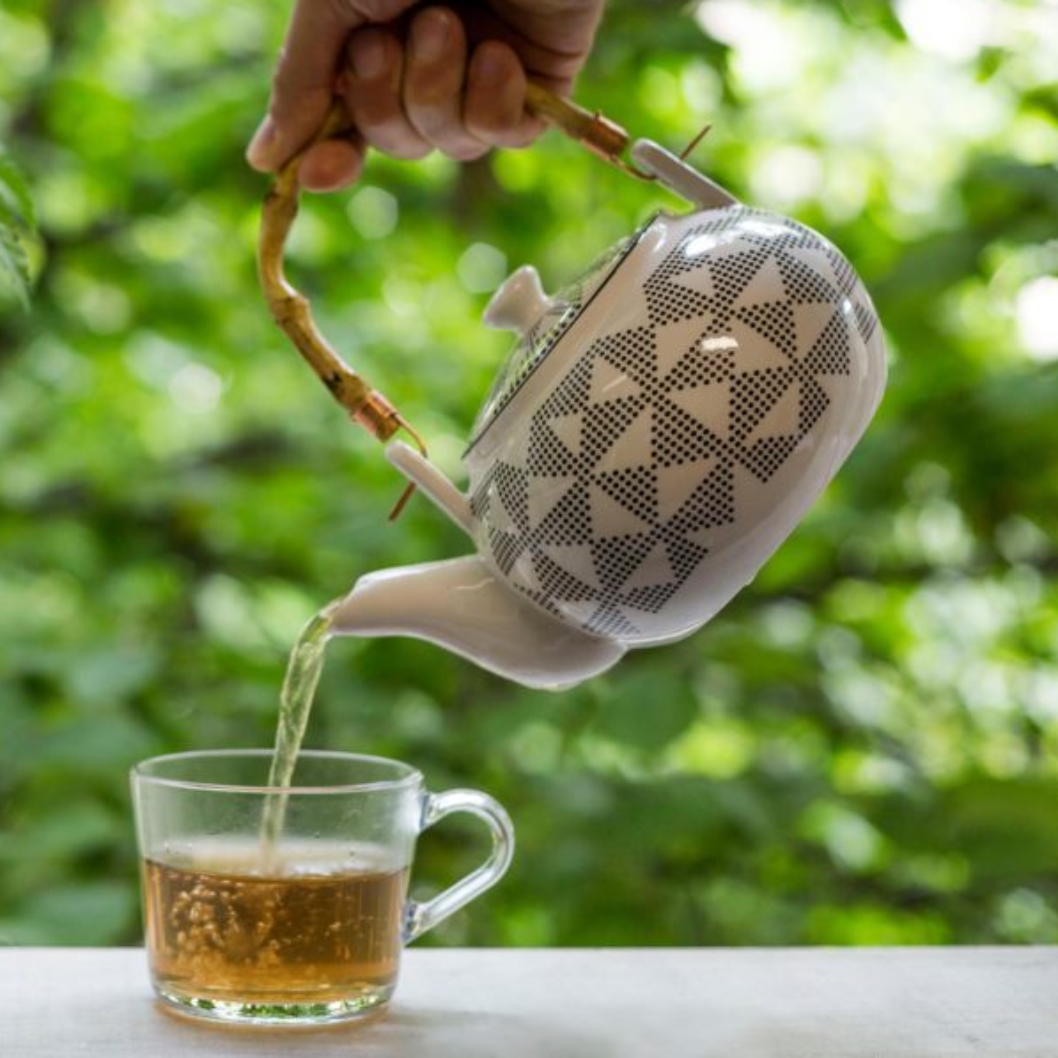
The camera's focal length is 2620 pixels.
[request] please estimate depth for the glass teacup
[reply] 81.7 centimeters.
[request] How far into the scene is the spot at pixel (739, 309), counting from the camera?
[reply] 74.5 centimeters.
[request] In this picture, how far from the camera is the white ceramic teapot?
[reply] 74.0 centimeters.
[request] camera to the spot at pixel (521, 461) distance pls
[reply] 76.4 centimeters.
